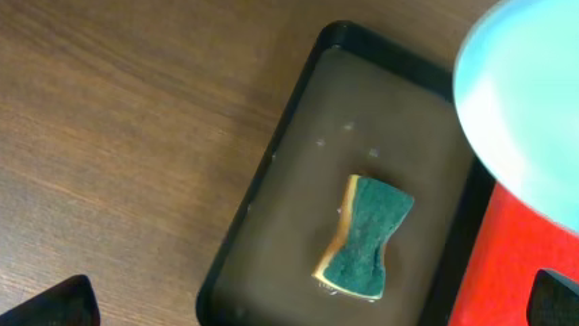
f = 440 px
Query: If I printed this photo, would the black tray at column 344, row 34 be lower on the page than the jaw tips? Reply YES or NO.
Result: NO.
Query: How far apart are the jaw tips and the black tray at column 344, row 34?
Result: 325 millimetres away.
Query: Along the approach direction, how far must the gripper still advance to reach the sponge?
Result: Estimated 234 millimetres.
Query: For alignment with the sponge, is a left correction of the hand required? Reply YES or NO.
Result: NO
